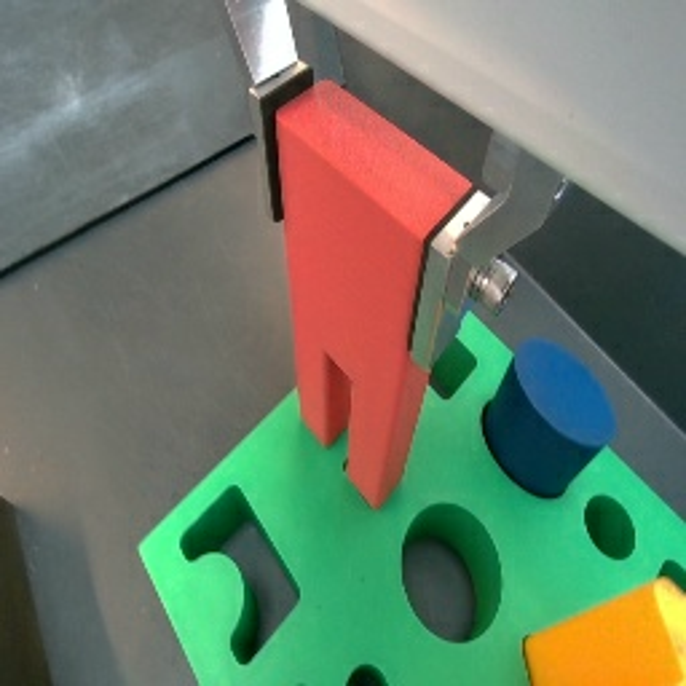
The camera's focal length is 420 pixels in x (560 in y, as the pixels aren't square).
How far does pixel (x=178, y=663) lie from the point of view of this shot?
24.4 centimeters
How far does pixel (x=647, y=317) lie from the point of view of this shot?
30.5 centimeters
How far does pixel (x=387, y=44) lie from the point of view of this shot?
8.6 centimeters
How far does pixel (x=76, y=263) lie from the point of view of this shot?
37.8 centimeters
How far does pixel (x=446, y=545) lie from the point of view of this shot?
26.8 centimeters
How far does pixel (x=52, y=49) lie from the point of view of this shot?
37.5 centimeters
